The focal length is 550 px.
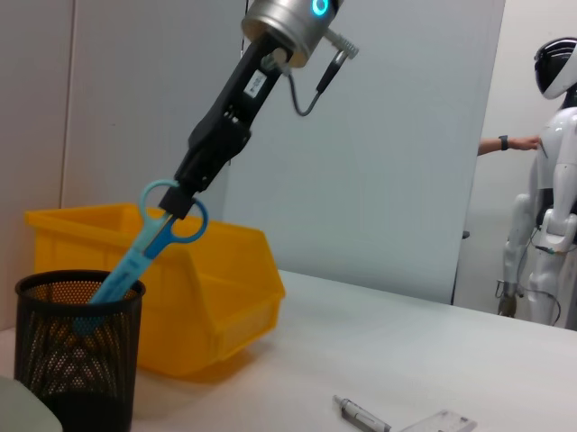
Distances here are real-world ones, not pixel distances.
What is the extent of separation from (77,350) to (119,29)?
41.3cm

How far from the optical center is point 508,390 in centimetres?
55.4

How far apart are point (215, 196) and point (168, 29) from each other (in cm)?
30.3

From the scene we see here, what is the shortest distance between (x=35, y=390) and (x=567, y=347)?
2.069 ft

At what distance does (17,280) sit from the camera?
55.2 centimetres

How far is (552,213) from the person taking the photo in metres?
1.781

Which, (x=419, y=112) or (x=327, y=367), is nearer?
(x=327, y=367)

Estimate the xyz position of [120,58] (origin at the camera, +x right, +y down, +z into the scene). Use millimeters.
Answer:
(-187, -185, 638)

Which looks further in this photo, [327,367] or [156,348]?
[327,367]

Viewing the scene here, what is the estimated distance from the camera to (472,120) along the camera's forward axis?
828 mm

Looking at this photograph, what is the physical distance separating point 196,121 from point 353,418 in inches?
20.57

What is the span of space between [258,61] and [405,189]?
518 millimetres

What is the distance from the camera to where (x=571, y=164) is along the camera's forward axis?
5.805 ft

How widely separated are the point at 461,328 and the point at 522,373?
5.13 inches

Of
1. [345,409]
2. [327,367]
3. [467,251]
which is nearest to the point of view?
[345,409]

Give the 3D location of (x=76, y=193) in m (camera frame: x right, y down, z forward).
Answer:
(-0.227, -0.027, 0.607)

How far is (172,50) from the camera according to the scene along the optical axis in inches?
28.97

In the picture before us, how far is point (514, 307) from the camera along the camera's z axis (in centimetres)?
233.0

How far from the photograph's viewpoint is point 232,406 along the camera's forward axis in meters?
0.452

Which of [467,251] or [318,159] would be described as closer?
[318,159]

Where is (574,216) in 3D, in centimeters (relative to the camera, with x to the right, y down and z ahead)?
(92.8, -0.5, 176.0)

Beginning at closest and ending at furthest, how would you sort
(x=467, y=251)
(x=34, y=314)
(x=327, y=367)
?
(x=34, y=314)
(x=327, y=367)
(x=467, y=251)

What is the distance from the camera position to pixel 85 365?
35.2 cm
